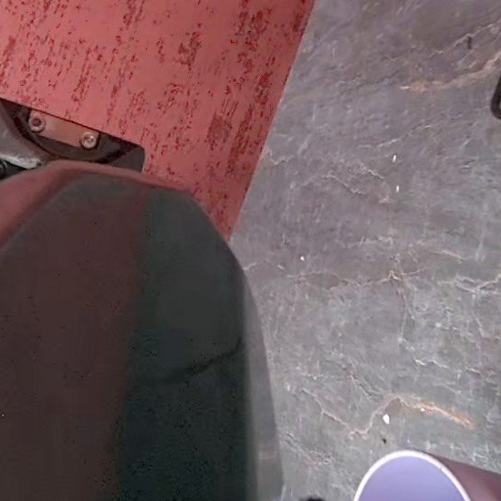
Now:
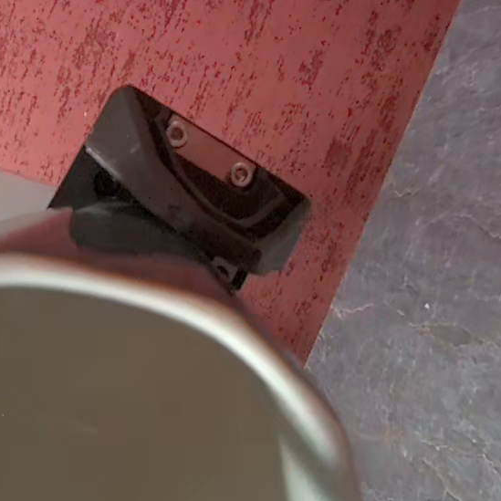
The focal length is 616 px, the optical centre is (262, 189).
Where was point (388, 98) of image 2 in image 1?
[262, 75]
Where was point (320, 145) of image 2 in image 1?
[202, 121]
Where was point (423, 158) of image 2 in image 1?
[294, 128]
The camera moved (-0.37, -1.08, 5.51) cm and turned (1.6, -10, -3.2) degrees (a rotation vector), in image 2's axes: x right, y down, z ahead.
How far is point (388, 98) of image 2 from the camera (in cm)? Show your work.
Same point in image 1: (262, 75)
Lens distortion: small, but non-square pixels can throw off triangulation
Estimated depth ≈ 75.7 cm
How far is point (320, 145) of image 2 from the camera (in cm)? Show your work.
Same point in image 1: (202, 121)
Lens distortion: small, but non-square pixels can throw off triangulation
Estimated depth ≈ 74.4 cm
